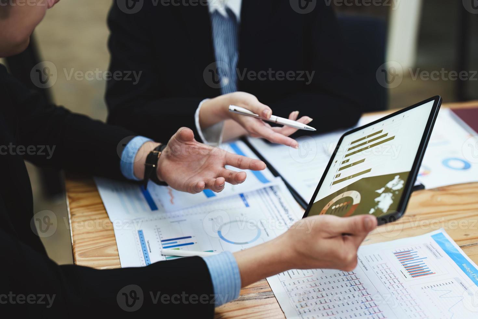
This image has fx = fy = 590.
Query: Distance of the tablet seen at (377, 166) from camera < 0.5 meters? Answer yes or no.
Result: No
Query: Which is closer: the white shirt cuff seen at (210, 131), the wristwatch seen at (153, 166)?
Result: wristwatch
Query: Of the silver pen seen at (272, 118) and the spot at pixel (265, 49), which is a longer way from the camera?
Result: spot at pixel (265, 49)
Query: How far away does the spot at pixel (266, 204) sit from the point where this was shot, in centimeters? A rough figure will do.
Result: 95
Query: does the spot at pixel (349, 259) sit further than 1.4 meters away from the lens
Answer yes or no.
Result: No
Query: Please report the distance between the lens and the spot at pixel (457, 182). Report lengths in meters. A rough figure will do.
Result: 0.99
